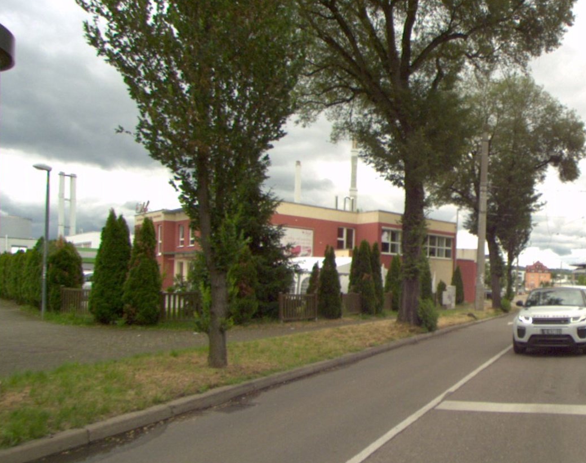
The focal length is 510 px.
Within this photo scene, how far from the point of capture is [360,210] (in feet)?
148

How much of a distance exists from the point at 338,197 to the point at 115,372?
3633 centimetres

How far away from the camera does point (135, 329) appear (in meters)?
17.5

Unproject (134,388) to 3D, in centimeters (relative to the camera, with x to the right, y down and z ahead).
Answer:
(-208, 226, 817)

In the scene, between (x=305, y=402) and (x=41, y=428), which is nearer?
(x=41, y=428)

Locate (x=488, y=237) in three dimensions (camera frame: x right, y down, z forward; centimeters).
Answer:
(1260, 19, 3148)

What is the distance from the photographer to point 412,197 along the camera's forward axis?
652 inches

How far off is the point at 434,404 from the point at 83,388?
4.94 meters

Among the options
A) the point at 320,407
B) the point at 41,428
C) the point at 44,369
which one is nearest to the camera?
the point at 41,428

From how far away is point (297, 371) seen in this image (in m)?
9.75

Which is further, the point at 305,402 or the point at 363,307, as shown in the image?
the point at 363,307

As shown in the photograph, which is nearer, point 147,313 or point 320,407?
point 320,407

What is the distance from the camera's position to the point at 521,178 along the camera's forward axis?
29067mm

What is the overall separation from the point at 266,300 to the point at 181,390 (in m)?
11.6

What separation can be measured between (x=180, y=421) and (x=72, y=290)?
557 inches

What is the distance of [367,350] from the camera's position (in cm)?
1248

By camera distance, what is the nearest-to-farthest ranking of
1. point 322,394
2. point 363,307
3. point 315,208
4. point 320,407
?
point 320,407, point 322,394, point 363,307, point 315,208

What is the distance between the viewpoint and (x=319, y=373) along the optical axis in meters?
10.0

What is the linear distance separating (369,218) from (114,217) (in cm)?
2406

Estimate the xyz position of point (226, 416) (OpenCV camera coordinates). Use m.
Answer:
(-0.84, 2.60, 7.62)

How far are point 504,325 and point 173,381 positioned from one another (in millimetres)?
16808

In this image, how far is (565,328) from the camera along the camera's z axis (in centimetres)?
1017

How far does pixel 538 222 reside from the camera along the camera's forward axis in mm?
29636
